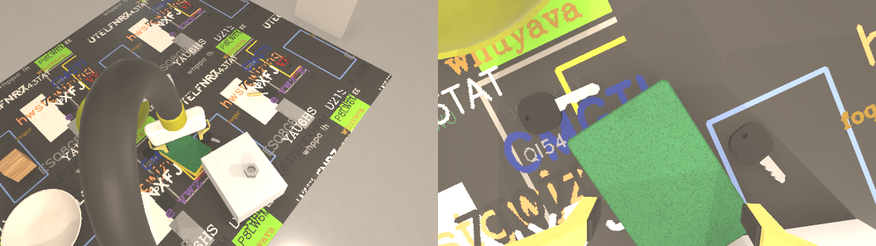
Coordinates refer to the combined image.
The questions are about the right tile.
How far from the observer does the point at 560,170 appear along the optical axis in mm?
187

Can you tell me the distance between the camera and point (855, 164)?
192 millimetres

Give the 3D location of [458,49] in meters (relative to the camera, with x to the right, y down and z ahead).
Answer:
(-0.099, -0.037, 0.138)

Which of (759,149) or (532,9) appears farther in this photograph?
(759,149)

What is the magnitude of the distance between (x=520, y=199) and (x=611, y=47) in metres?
0.119

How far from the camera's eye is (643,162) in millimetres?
159

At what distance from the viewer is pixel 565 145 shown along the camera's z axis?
185 millimetres

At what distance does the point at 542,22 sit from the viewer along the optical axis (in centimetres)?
17.7

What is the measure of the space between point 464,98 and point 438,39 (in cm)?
4.2

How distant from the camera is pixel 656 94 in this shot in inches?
6.13

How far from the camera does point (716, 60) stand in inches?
7.17

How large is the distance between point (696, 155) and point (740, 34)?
3.39 inches

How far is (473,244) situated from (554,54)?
0.468 ft

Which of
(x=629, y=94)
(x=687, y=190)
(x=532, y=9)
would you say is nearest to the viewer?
(x=532, y=9)

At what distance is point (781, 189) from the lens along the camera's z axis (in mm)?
192

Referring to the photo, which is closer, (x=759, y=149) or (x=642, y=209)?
(x=642, y=209)

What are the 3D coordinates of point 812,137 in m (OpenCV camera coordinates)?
(0.107, 0.010, 0.189)
